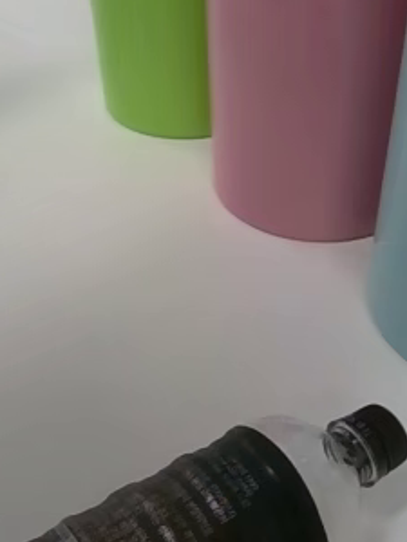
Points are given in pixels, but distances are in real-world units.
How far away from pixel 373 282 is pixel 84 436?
190 mm

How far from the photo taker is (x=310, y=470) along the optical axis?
0.946 ft

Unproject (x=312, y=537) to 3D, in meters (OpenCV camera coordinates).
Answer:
(0.042, 0.103, 0.273)

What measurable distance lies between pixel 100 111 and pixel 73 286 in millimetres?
236

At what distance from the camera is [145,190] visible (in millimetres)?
548

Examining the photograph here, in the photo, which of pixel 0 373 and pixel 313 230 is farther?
pixel 313 230

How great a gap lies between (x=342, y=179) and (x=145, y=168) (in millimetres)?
174

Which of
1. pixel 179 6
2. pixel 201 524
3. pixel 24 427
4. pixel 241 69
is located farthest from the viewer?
pixel 179 6

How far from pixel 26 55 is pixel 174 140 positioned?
24.0 cm

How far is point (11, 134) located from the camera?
61.8cm

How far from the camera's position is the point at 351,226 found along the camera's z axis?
1.600 ft

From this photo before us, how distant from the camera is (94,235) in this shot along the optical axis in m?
0.507

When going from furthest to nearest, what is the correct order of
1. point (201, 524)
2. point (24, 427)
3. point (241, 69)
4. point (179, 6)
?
1. point (179, 6)
2. point (241, 69)
3. point (24, 427)
4. point (201, 524)

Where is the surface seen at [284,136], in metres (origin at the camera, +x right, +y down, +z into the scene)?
(0.050, -0.084, 0.450)

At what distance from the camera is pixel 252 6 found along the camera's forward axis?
410mm

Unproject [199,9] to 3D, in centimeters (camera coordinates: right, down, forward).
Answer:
(-0.3, -19.3, 53.3)

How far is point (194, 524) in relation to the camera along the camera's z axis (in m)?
0.261

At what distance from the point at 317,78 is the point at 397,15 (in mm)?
53

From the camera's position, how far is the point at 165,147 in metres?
0.596

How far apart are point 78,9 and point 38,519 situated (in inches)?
25.61

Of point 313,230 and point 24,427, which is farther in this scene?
point 313,230

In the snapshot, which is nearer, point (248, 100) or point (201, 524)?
point (201, 524)

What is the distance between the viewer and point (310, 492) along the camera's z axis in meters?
0.276
